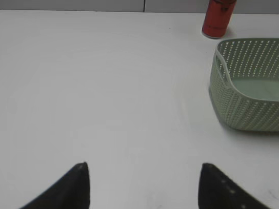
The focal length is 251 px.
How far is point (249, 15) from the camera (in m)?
0.679
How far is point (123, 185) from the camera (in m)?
0.359
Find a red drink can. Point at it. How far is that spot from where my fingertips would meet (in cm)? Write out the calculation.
Where the fingertips would meet: at (144, 183), depth ≈ 12.0 cm
Red drink can: at (219, 17), depth ≈ 56.4 cm
Forward = object depth − fingertip depth = 56.4 − 12.0 = 44.4 cm
Right of the fingertips ≈ 17.4 cm
Down from the fingertips ≈ -25.1 cm
Distance = √(forward² + right² + down²) = √(44.4² + 17.4² + (-25.1)²) = 53.9 cm
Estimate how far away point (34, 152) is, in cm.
38.9
